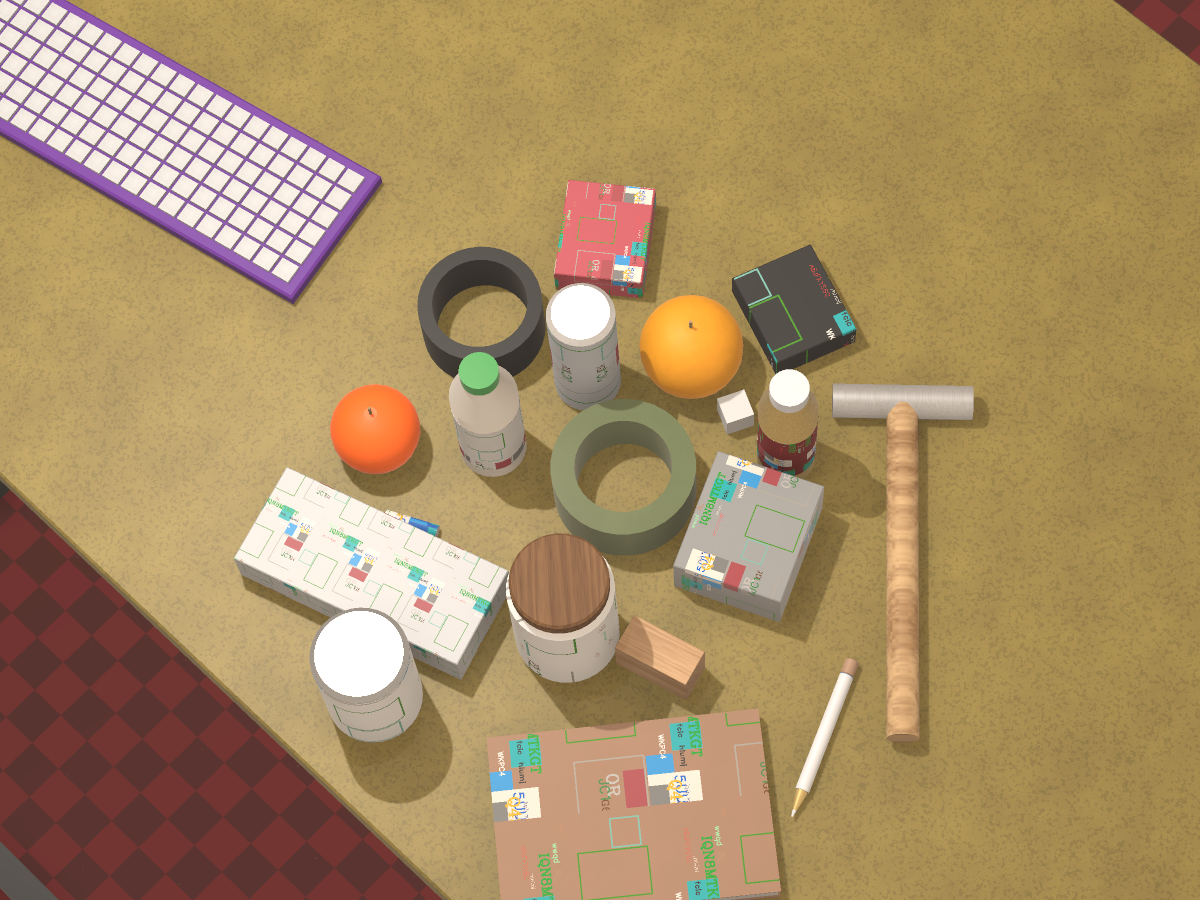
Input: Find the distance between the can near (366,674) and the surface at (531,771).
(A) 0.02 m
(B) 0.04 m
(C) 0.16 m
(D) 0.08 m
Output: C
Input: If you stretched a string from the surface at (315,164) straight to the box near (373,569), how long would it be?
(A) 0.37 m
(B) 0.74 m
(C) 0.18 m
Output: A
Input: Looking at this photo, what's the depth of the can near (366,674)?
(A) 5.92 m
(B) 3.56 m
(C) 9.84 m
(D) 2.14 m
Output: D
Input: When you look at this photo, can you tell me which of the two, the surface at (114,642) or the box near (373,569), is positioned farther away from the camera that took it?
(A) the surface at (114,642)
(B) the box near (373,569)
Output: A
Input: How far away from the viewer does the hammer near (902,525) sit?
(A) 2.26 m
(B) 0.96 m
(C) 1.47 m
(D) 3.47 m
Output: A
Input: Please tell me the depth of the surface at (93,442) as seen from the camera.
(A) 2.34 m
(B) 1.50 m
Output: A
